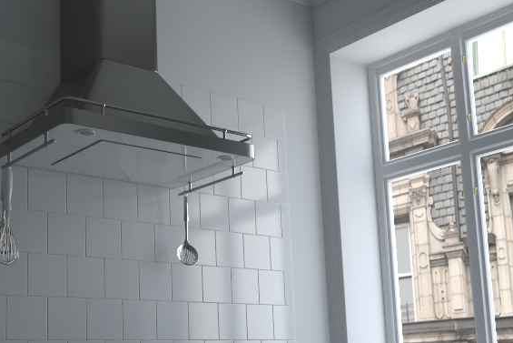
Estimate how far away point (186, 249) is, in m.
3.466
